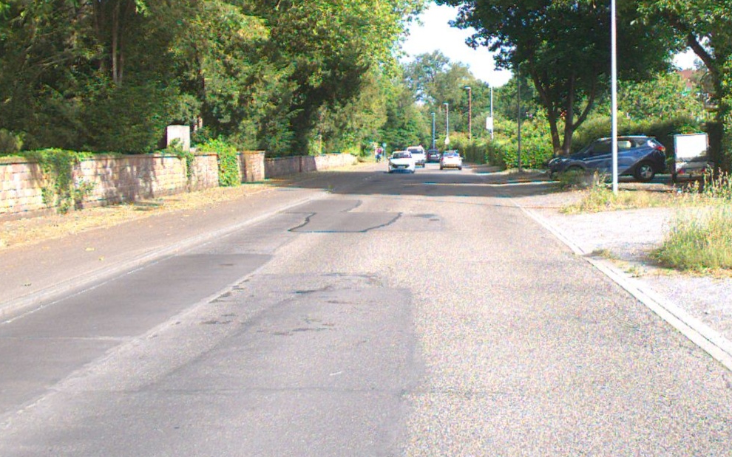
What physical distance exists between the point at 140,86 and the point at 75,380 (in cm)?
2800

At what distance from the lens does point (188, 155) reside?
42.4 m

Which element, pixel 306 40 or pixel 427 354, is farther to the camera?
pixel 306 40

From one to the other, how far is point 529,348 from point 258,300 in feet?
12.1

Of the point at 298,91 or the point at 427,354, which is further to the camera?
the point at 298,91

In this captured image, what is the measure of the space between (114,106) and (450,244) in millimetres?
18013

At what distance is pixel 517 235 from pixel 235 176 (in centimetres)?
3031

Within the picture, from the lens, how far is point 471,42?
59.0 meters

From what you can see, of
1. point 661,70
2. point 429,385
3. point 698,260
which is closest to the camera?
point 429,385

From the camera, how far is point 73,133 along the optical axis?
115ft

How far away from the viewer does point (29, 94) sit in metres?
35.3

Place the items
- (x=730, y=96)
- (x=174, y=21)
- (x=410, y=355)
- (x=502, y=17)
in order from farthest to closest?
1. (x=502, y=17)
2. (x=730, y=96)
3. (x=174, y=21)
4. (x=410, y=355)

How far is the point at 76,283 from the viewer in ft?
44.5

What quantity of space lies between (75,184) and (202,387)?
22073 mm

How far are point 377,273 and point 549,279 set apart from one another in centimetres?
216

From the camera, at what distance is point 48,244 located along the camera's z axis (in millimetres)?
18818

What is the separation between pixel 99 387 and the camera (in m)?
7.95

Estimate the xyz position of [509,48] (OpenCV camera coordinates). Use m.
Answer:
(7.42, -8.90, 61.15)

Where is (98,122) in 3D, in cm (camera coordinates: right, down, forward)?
(-758, -289, 3472)

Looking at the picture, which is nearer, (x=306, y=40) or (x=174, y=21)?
(x=174, y=21)

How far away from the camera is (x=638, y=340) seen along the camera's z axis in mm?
9548

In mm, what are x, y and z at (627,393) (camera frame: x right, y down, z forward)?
(1618, 979, 7360)

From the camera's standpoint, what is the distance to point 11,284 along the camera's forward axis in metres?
13.4
